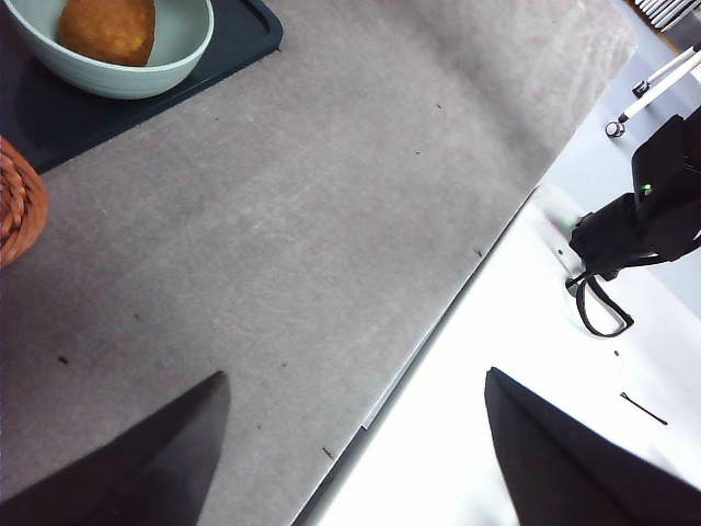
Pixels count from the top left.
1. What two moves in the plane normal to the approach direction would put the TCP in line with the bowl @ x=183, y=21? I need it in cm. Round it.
13 left / 11 up
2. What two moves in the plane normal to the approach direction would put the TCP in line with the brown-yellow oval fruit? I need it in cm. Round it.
16 left / 10 up
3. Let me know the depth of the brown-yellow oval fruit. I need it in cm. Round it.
31
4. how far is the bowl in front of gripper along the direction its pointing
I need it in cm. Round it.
29
